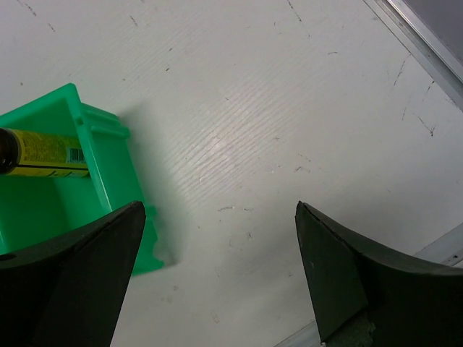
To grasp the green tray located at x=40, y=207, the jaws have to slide left.
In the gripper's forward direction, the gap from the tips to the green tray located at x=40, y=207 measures 8 centimeters.
